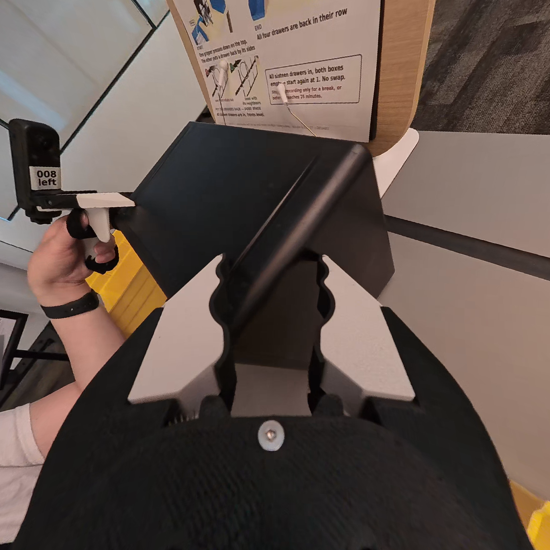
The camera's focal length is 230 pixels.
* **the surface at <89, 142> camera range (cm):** 218
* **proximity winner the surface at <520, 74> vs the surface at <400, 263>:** surface at <400, 263>
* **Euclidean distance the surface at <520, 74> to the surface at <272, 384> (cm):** 172
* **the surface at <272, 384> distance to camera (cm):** 33
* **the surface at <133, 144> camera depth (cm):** 240
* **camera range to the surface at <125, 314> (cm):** 46
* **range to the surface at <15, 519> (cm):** 32
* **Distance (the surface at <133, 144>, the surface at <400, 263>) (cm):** 298
